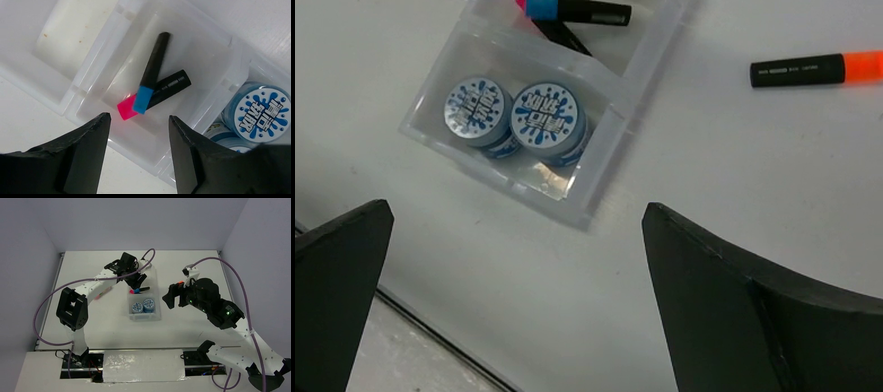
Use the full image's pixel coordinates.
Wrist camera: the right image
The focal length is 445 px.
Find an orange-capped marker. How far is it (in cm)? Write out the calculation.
Pixel: (815, 68)
Opposite edges: (815, 56), (817, 85)
Apparent span = sqrt((817 - 815)^2 + (85 - 56)^2) = 29 px
Actual span: about 2.6 cm
Distance from the camera = focal length * actual span / apparent span = 445 * 2.6 / 29 = 39.9 cm
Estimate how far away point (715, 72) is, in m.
0.422
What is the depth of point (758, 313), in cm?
7.3
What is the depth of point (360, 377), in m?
0.440
